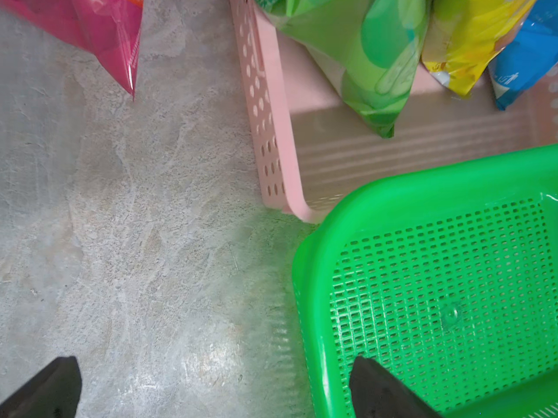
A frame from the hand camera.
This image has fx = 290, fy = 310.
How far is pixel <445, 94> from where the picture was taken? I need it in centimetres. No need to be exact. About 33 centimetres from the camera.
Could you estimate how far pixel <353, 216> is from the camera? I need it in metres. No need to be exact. Roughly 0.17 metres.
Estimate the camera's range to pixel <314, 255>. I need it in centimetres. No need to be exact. It's 17 centimetres away.
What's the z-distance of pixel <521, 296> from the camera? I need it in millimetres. Depth: 353 millimetres.
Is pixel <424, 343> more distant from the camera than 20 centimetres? yes
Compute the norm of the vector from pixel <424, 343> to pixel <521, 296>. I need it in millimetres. It's about 122 millimetres.
